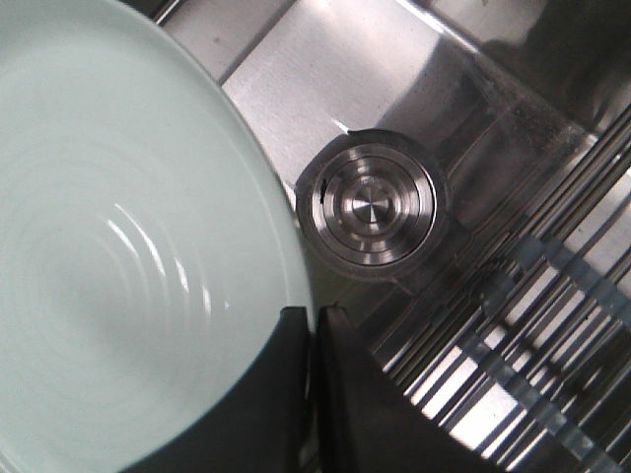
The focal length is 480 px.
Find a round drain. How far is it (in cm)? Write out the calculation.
Position in the image: (371, 194)
Opposite edges: (320, 254), (424, 150)
Size in the image = sqrt((424 - 320)^2 + (254 - 150)^2) = 147 px
True size: about 13.0 cm
Depth = focal length * true size / size in the image = 480 * 13.0 / 147 = 42.4 cm
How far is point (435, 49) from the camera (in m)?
0.439
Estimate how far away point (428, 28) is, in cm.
44.2
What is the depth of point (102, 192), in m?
0.151
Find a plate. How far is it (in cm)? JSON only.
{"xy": [152, 265], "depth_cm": 14.9}
